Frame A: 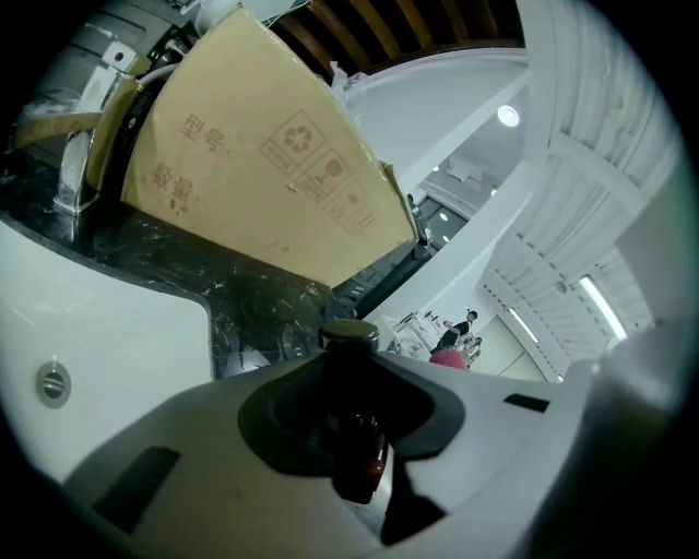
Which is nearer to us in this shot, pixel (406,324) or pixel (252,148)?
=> Pixel (252,148), it seems.
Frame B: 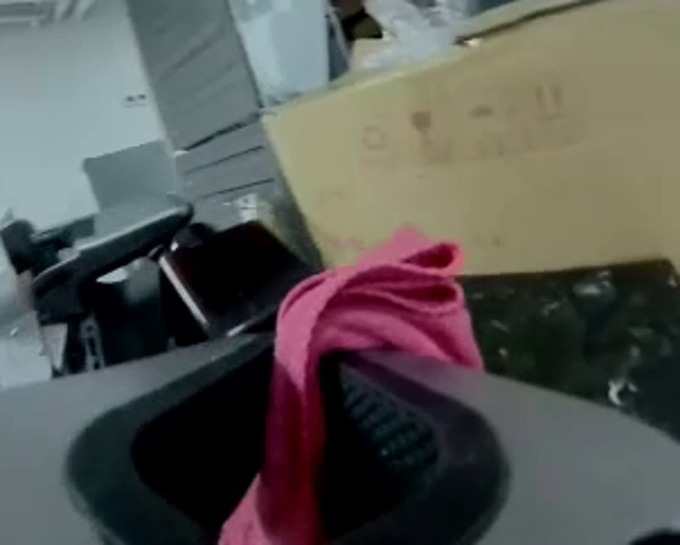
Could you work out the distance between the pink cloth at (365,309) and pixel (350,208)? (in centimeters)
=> Roughly 34.3 cm.
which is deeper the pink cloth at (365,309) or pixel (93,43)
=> Pixel (93,43) is further.
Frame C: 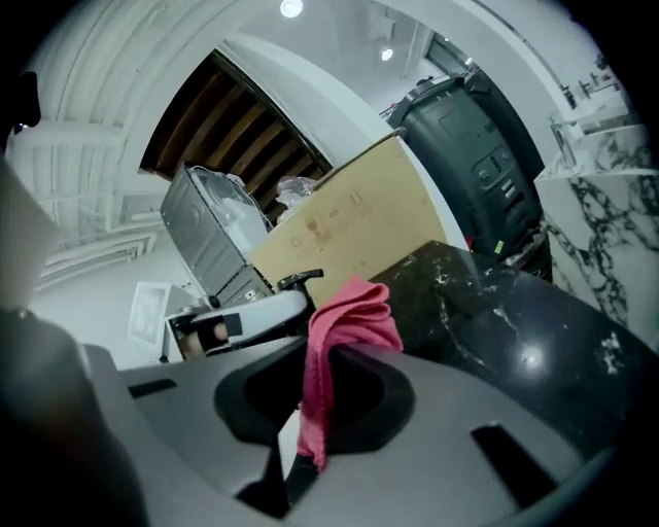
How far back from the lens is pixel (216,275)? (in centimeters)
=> Depth: 84.8 cm.
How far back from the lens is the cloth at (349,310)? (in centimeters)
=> I'd estimate 10.7 cm.
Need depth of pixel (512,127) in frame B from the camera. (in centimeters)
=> It's roughly 28.0 cm from the lens.
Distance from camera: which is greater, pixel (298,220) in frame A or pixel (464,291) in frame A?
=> I think pixel (464,291) in frame A.
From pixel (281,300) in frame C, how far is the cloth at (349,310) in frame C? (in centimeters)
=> That's roughly 5.8 cm.
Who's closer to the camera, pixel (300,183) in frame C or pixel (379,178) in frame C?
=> Pixel (379,178) in frame C is closer.
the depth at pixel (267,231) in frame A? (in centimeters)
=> The camera is 24.3 cm from pixel (267,231) in frame A.
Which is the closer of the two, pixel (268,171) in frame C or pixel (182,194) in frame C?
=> Looks like pixel (182,194) in frame C.
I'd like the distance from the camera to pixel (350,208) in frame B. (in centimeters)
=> 44.3 cm, roughly.
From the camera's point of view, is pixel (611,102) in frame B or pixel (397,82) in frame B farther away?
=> I think pixel (397,82) in frame B.
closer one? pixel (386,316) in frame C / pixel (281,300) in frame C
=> Going with pixel (386,316) in frame C.
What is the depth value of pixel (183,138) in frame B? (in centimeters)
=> I'd say 95.4 cm.
